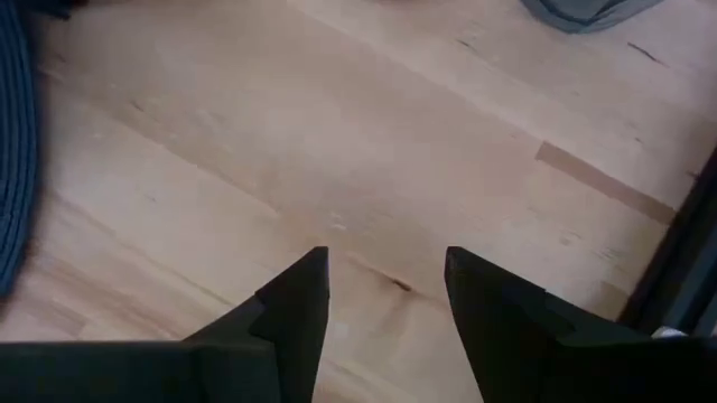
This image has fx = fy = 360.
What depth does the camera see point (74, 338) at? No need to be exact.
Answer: It's 18 centimetres away.
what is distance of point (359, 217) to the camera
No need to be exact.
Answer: Its depth is about 17 centimetres.
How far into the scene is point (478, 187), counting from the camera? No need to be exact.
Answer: 17 centimetres, roughly.
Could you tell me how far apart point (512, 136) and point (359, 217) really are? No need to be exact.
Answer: The distance is about 8 centimetres.
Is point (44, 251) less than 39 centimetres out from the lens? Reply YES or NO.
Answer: YES
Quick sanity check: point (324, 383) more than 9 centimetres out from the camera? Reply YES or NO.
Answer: YES
